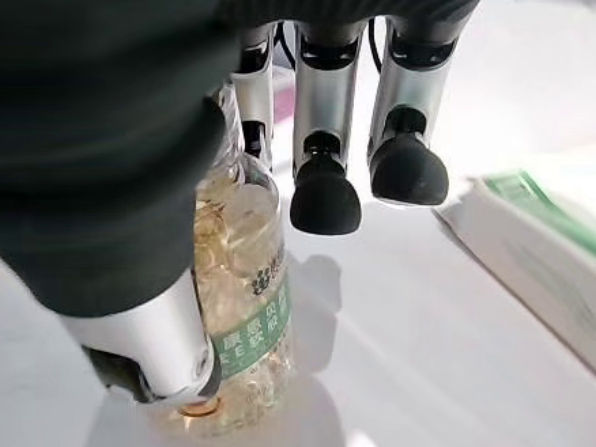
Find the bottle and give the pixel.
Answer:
[240, 322]

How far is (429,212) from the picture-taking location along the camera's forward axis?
0.660 ft

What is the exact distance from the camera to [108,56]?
0.142ft

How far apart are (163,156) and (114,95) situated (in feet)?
0.039

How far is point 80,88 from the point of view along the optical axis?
42 mm

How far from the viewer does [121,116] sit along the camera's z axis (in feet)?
0.148

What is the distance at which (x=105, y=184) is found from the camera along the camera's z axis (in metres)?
0.052

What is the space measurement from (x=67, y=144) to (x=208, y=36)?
0.020 m

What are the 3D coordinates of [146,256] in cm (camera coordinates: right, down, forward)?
(-2.2, 0.5, 6.0)

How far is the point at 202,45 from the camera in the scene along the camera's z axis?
50mm

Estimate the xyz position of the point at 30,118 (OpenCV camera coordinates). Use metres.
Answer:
(-0.026, -0.010, 0.042)

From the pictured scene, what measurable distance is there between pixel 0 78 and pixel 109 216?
0.018 m

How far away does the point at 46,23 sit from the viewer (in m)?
0.039

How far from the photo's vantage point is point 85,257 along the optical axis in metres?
0.056
